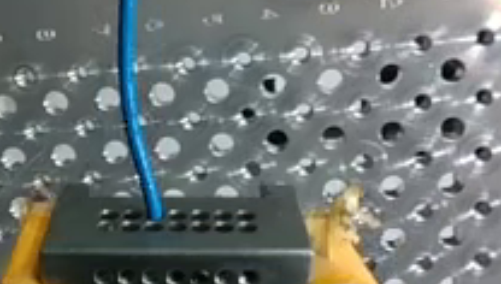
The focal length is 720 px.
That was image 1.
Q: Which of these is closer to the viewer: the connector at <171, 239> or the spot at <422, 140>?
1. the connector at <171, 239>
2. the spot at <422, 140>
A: 1. the connector at <171, 239>
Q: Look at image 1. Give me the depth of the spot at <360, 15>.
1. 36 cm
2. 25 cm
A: 2. 25 cm
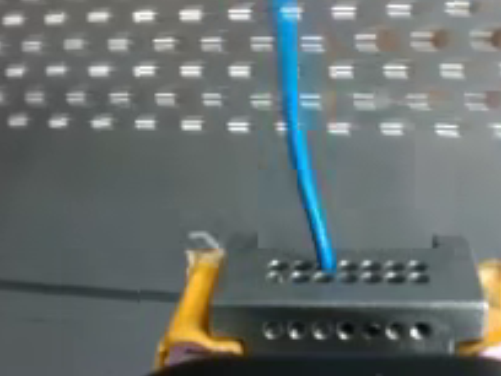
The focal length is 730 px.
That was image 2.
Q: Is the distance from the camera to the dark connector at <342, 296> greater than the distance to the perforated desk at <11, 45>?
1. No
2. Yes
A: 1. No
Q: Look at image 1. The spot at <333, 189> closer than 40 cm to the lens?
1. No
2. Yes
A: 2. Yes
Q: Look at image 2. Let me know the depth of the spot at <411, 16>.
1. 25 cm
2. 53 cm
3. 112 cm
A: 1. 25 cm
